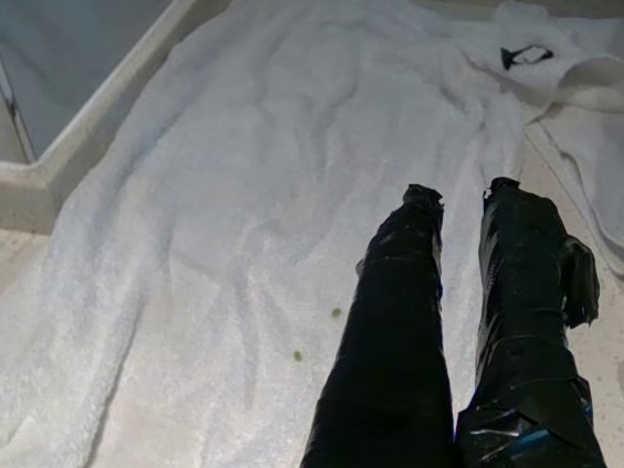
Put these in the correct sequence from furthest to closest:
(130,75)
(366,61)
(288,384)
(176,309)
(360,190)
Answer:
(366,61) > (130,75) > (360,190) > (176,309) > (288,384)

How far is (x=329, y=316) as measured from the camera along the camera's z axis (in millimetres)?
426

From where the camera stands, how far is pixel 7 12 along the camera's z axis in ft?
1.42

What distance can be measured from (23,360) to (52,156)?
0.14 m

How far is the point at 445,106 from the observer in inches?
23.49

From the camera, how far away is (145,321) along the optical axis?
426mm

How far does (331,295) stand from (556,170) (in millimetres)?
216

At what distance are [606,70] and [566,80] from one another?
0.113ft

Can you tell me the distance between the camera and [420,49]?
0.66 metres

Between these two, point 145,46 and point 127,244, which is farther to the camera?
point 145,46

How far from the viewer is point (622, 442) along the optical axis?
35.8 centimetres

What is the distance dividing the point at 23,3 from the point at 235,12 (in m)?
0.28

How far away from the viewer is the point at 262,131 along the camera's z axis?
1.879ft

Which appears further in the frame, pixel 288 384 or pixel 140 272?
pixel 140 272

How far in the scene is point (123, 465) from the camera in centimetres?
36.0

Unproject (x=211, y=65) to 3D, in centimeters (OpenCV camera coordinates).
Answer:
(-8.6, -14.2, 63.9)

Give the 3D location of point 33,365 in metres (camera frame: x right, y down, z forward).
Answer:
(-0.152, 0.073, 0.404)

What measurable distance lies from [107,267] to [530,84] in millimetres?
352

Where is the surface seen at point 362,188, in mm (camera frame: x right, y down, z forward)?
(36, -32, 521)

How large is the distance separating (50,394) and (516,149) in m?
0.36

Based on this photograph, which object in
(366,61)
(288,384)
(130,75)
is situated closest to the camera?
(288,384)

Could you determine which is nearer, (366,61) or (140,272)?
(140,272)

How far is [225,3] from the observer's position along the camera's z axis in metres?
0.76
